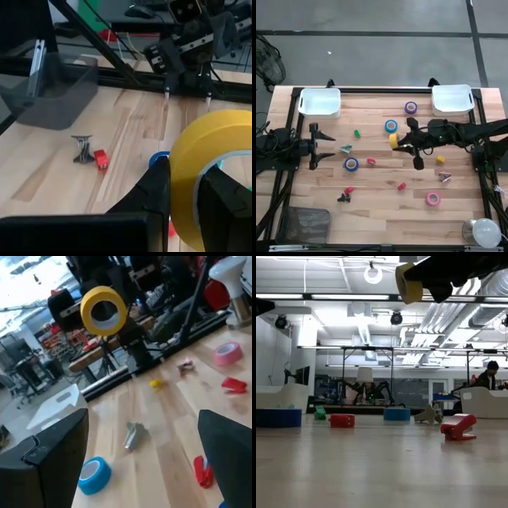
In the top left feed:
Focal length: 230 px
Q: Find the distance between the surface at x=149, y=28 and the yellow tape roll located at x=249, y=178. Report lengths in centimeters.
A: Roughly 70.9 centimeters.
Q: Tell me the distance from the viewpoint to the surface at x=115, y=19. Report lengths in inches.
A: The depth is 35.6 inches.
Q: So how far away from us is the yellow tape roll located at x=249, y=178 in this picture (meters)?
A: The camera is 0.370 meters from the yellow tape roll located at x=249, y=178.
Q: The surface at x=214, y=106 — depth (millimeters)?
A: The camera is 541 millimeters from the surface at x=214, y=106.
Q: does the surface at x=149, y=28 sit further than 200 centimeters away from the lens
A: no
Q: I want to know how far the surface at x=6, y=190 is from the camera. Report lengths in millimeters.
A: About 380 millimeters.
